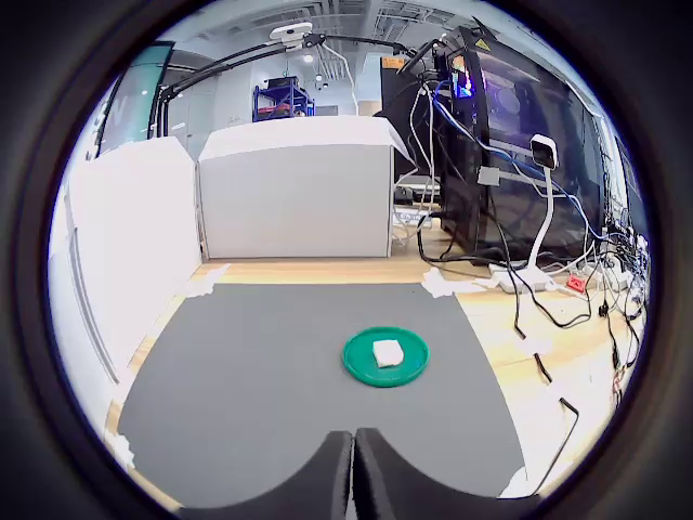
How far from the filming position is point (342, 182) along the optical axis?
18.29 inches

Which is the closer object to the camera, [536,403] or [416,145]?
[536,403]

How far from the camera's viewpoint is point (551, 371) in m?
0.235

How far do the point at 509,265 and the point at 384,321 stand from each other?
0.232 meters

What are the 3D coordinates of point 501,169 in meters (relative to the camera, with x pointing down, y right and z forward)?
(-0.164, 0.252, 0.417)

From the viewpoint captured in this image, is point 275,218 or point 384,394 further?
point 275,218

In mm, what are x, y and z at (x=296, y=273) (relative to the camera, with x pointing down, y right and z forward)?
(7, -82, 474)

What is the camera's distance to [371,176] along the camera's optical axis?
1.503 ft

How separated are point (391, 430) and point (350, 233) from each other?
0.351m

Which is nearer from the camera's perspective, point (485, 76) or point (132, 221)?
point (132, 221)

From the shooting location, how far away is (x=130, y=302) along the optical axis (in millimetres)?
276

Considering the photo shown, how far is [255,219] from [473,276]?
371 mm

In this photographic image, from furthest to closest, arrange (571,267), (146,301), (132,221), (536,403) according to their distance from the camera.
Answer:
(571,267) → (146,301) → (132,221) → (536,403)

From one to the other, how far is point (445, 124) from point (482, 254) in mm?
262

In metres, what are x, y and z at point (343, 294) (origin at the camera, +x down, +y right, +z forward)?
(0.034, -0.008, 0.413)

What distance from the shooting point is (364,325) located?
1.144 feet

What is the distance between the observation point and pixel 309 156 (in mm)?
445

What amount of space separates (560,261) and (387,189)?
39.9 centimetres

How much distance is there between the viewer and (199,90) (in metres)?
3.266

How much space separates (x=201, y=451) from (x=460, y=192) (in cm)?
55.6

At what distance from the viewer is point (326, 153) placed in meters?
0.443

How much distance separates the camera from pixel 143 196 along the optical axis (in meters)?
0.302

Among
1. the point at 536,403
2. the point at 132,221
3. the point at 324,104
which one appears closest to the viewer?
the point at 536,403
